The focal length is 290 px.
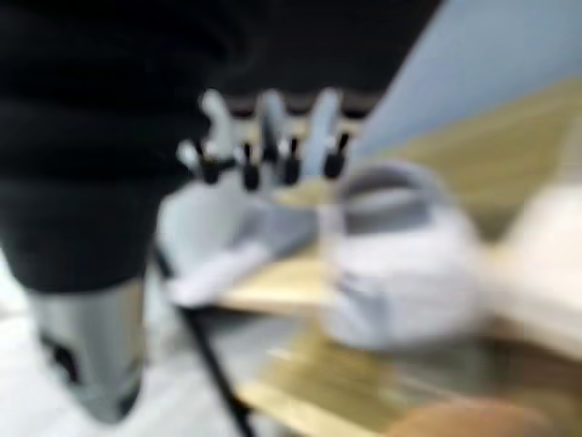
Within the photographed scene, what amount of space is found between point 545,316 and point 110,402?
0.567 ft

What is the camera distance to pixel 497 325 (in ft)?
0.450

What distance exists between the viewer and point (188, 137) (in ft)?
0.208

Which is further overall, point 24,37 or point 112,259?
point 112,259

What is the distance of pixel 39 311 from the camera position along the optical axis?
0.074 m

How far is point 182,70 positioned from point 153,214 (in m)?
0.033

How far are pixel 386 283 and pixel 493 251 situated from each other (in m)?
0.076

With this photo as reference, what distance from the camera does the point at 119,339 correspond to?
3.38 inches

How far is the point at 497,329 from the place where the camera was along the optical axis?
0.138 meters

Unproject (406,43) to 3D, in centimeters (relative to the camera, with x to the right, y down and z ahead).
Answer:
(3.1, -4.6, 7.0)

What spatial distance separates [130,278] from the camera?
77 mm

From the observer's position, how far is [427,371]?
0.354 metres

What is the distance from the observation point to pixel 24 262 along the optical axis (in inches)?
2.51

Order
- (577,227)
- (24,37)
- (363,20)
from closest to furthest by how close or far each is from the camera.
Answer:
(24,37), (363,20), (577,227)

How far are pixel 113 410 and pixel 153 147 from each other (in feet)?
0.302

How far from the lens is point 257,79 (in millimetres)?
77

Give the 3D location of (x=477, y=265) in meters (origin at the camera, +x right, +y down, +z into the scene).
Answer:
(0.110, 0.018, 0.158)

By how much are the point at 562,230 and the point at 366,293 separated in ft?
0.327

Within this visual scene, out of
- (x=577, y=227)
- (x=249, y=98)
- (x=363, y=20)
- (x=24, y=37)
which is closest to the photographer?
(x=24, y=37)

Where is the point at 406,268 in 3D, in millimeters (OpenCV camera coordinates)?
(77, 21, 170)

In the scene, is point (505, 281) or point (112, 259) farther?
point (505, 281)
